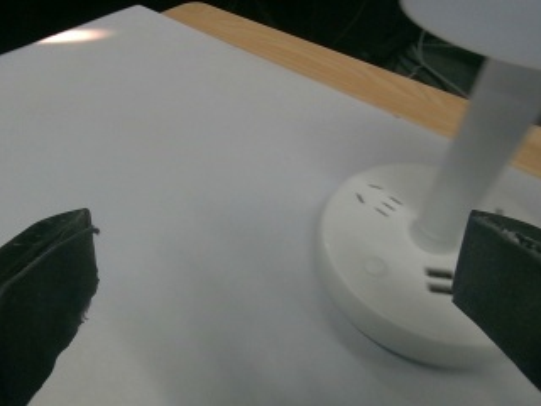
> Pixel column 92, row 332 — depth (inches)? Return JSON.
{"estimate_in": 7.5}
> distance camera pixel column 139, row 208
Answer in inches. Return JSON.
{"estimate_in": 9.8}
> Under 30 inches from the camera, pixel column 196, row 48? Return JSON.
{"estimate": true}
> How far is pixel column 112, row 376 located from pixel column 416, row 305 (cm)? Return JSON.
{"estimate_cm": 15.1}
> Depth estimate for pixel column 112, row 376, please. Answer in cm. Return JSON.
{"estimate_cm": 17.6}
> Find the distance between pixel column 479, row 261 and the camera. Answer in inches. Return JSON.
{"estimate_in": 3.3}
